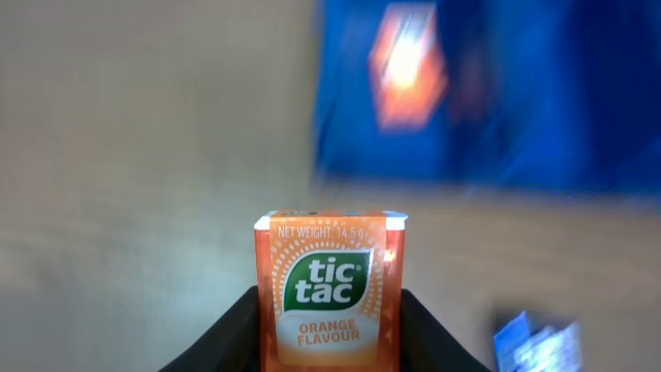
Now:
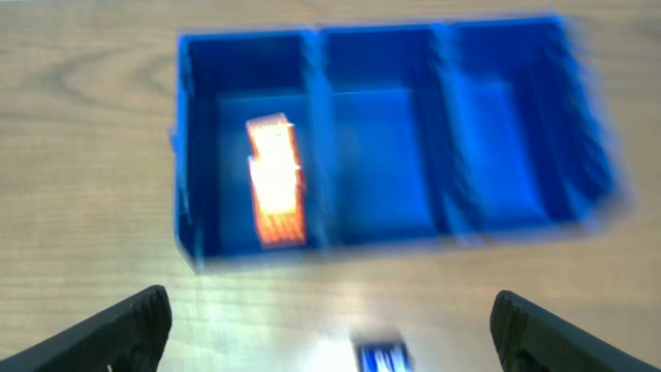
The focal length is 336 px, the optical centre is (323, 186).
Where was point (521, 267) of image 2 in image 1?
out of view
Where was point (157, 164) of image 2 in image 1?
[250, 56]
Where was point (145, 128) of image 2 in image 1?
[238, 13]
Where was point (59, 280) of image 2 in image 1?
[121, 171]
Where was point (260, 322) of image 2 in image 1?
hidden
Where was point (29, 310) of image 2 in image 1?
[83, 201]
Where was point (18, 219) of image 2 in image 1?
[77, 94]
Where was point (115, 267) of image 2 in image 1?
[190, 165]
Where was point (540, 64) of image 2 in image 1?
out of view
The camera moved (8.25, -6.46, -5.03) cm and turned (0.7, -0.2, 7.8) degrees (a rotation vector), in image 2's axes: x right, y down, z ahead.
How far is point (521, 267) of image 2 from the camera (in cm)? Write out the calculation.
In image 1: out of view, so can't triangulate
Estimated depth ≈ 28.0 cm
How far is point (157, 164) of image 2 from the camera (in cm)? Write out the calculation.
In image 1: (250, 56)
Lens distortion: small
With the camera's turn undone = (250, 56) rotated by (-0.7, 0.2, -7.8) degrees = (235, 72)
Disparity in y = 72 − 164 = -92 px
Pixels from centre = 72 − 186 = -114 px
Depth = (focal length × move down − pixels from centre × move ahead) / disparity = (336 × (-6.46) − (-114) × (-5.03)) / (-92) = (-2170.56 − 573.42) / (-92) = -2743.98 / (-92) = 29.8 cm
